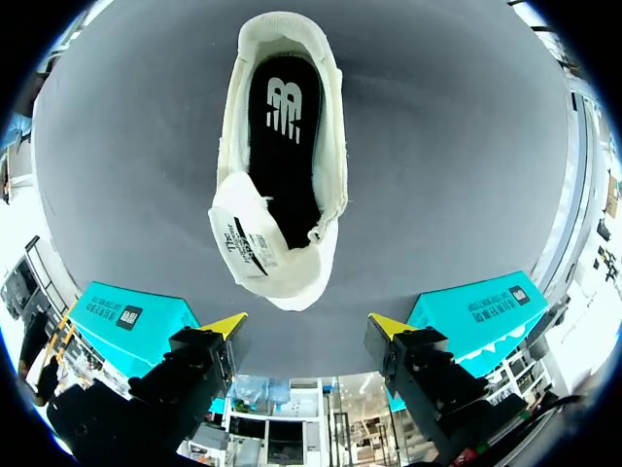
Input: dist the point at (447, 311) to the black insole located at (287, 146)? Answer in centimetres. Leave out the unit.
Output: 33.4
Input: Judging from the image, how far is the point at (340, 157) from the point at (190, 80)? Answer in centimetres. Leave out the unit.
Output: 19.8
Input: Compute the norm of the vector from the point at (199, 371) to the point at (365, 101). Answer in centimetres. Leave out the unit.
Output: 24.0
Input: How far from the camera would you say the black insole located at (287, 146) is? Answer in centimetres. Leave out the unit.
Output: 16.4
